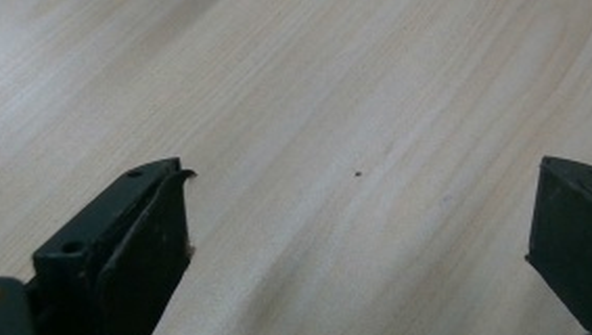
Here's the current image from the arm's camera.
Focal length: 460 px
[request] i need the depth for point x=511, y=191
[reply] 12.7cm.
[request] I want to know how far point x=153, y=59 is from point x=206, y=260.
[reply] 8.3cm.
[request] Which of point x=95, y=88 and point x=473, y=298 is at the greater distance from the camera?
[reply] Point x=95, y=88.
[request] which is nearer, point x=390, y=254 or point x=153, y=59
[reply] Point x=390, y=254.
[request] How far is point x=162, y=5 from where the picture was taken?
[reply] 18.6cm.
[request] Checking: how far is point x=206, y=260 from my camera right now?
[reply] 13.5cm.
